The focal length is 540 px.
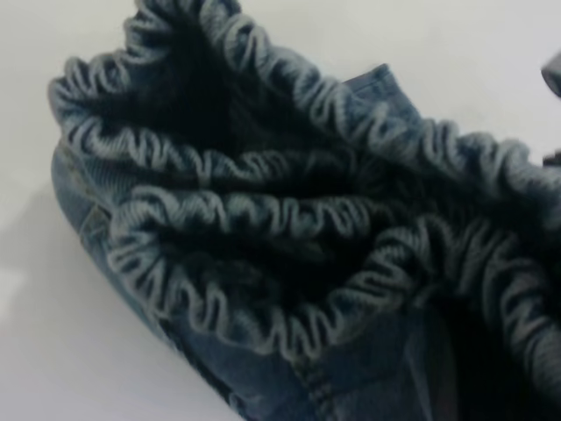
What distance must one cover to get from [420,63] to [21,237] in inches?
12.94

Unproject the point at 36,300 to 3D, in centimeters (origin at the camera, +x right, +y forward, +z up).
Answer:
(-12.3, 26.7, -4.1)

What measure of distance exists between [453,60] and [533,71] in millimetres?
95

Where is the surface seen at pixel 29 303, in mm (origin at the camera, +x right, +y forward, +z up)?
(-126, 265, -43)

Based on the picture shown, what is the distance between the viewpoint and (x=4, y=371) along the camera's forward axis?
251mm

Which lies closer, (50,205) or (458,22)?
(50,205)

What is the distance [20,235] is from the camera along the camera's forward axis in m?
0.277

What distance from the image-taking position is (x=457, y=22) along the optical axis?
48.1 cm

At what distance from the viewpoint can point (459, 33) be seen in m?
0.478

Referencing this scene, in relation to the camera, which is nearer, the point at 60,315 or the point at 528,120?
the point at 60,315

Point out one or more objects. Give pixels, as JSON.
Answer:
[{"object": "waistband", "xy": [289, 220]}]

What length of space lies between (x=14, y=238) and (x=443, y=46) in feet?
1.202

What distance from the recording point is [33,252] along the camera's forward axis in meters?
0.276

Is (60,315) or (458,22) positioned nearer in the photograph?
(60,315)

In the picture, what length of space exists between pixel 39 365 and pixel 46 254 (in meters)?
0.055

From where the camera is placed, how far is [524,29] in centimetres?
51.9

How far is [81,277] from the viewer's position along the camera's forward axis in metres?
0.281

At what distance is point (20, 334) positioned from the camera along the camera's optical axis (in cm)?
25.9
